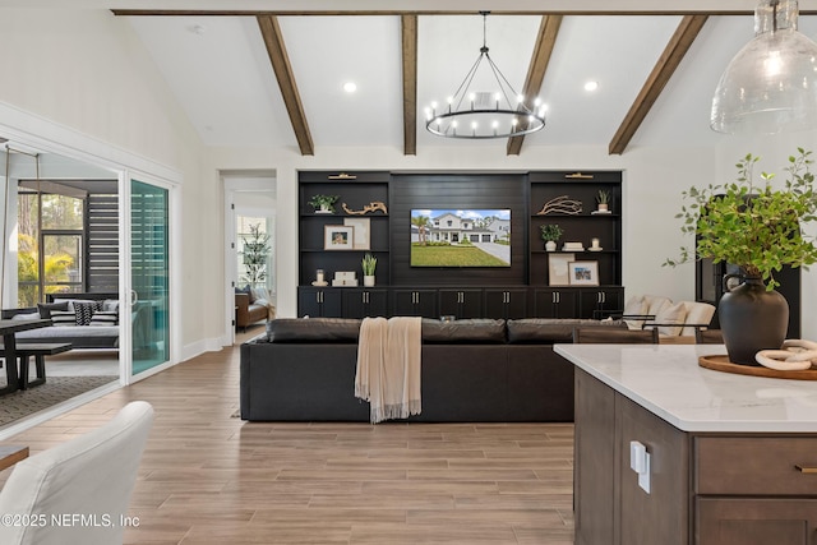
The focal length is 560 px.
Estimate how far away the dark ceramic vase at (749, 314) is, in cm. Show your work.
Edge pixels: (753, 275), (753, 366)
Real span ≈ 31.4 cm
Apparent span = 366 - 275 = 91 px
Distance from the camera = focal length × real span / apparent span = 560 × 31.4 / 91 = 193.2 cm
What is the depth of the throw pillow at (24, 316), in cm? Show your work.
Edge pixels: (12, 318), (39, 315)
Real span ≈ 36.7 cm
Apparent span = √((39 - 12)² + (318 - 315)²) = 27 px
Distance from the camera = focal length × real span / apparent span = 560 × 36.7 / 27 = 761.2 cm
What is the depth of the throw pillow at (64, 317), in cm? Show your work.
Edge pixels: (50, 318), (75, 317)
Real span ≈ 37.2 cm
Apparent span = √((75 - 50)² + (318 - 317)²) = 25 px
Distance from the camera = focal length × real span / apparent span = 560 × 37.2 / 25 = 833.3 cm
